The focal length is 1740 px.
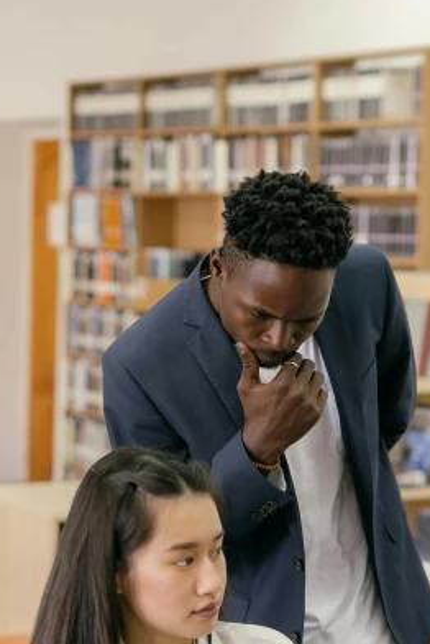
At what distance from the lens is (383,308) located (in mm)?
2666

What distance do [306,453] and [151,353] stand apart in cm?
27

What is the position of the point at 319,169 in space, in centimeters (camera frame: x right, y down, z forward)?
(43, -63, 728)

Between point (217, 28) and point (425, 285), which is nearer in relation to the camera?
point (425, 285)

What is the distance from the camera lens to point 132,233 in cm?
873

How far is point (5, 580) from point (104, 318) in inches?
130

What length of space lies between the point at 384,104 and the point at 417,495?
6.23ft

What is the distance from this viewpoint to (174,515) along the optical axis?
200 cm

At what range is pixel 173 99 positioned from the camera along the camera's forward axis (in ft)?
27.3

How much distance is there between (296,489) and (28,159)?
330 inches

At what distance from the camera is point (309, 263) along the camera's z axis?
2.24 meters

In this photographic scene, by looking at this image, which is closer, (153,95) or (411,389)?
(411,389)

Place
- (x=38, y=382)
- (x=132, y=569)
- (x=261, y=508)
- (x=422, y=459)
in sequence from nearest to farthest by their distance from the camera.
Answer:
1. (x=132, y=569)
2. (x=261, y=508)
3. (x=422, y=459)
4. (x=38, y=382)

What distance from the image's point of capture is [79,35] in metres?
9.52

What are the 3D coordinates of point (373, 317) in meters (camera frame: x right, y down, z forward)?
(0.24, -0.01, 2.63)

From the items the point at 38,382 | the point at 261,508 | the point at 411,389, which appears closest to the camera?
the point at 261,508

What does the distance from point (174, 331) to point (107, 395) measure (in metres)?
0.14

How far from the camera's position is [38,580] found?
551 centimetres

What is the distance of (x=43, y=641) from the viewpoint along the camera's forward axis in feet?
6.44

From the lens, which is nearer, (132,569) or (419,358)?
(132,569)

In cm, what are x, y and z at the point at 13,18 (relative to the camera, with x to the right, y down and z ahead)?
(-116, -174, 1020)

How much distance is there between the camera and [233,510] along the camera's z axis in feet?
7.66

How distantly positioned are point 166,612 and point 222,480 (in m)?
0.38
